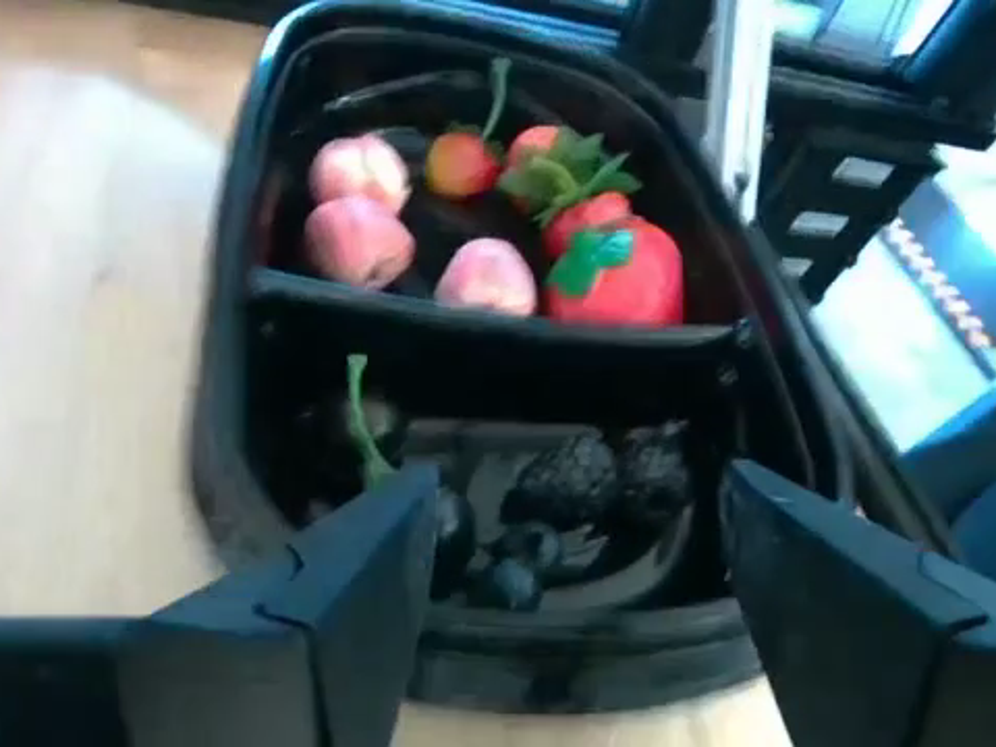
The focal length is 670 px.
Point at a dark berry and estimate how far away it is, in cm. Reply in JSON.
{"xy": [565, 488], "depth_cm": 17.9}
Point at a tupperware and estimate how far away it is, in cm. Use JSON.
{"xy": [633, 642], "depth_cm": 11.9}
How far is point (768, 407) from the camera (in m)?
0.191
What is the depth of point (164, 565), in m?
0.155
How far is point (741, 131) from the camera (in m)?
0.314
